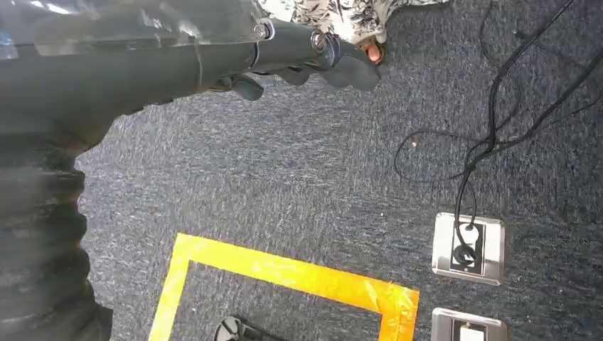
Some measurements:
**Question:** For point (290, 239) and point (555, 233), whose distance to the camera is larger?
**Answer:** point (290, 239)

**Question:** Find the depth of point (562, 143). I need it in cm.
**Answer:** 51.9 centimeters

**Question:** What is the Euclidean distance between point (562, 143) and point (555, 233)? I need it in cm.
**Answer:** 15.7 centimeters

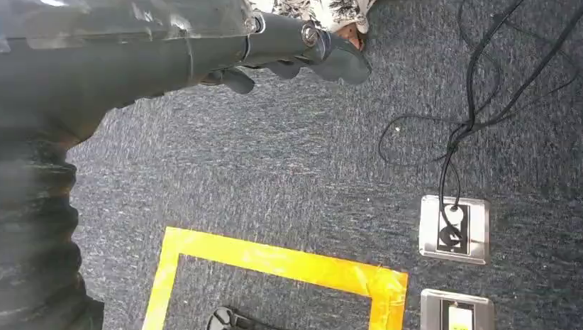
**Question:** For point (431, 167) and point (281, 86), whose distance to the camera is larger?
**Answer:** point (281, 86)

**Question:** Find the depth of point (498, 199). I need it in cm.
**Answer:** 51.9 centimeters

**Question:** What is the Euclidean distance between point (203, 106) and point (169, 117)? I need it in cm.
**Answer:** 11.8 centimeters

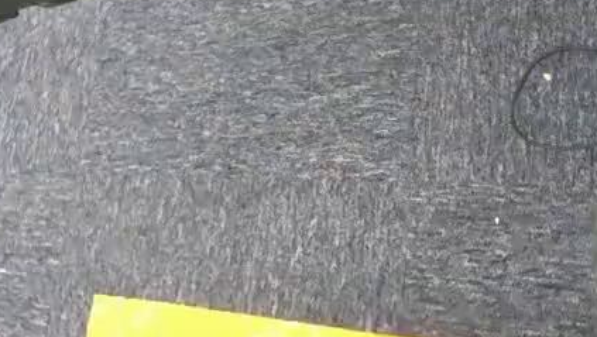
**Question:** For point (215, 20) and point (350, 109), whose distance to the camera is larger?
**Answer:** point (215, 20)

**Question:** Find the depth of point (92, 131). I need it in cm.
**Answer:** 86.3 centimeters

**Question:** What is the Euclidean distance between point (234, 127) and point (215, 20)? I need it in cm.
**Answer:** 15.9 centimeters

